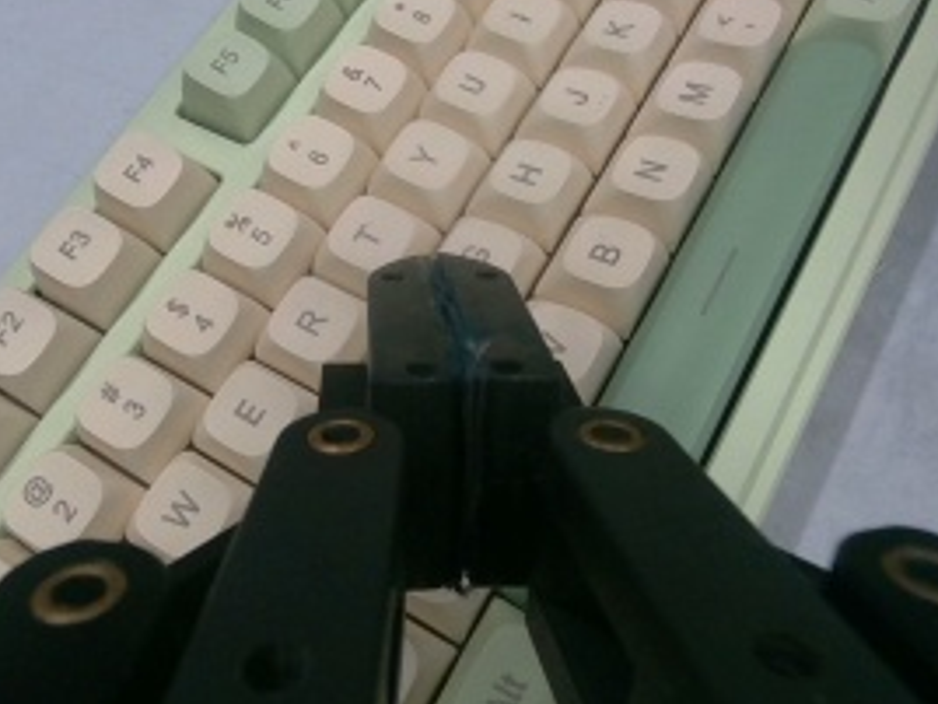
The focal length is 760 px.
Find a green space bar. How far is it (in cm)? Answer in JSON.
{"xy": [687, 355], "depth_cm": 11.8}
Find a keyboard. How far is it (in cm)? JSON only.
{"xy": [631, 124], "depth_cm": 14.3}
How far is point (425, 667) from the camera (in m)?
0.107
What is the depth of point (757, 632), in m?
0.054
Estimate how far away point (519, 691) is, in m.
0.103
